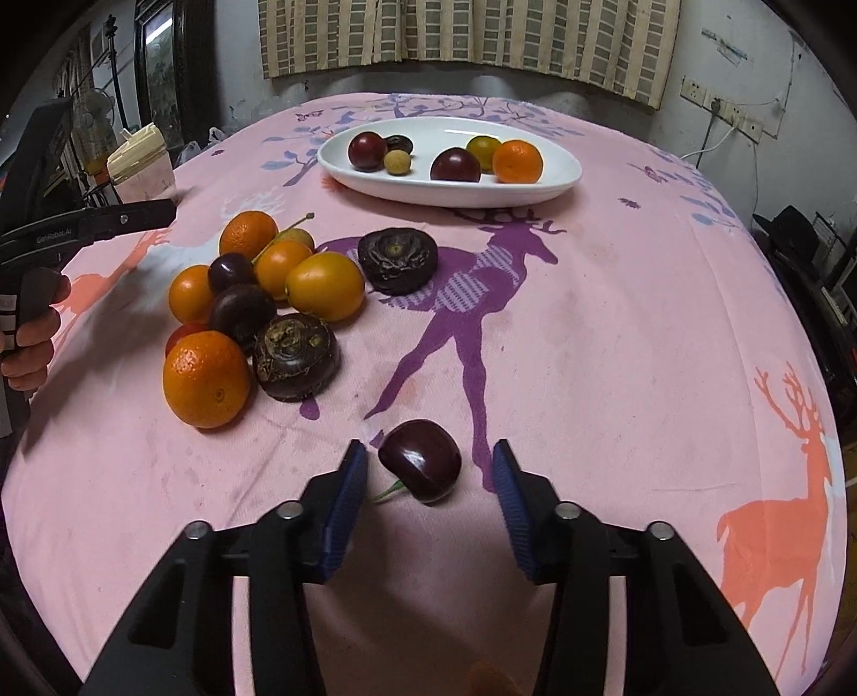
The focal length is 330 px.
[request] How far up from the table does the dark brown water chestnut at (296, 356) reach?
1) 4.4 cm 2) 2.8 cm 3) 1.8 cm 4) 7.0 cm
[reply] 3) 1.8 cm
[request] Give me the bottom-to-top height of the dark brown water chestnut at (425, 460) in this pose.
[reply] 1.8 cm
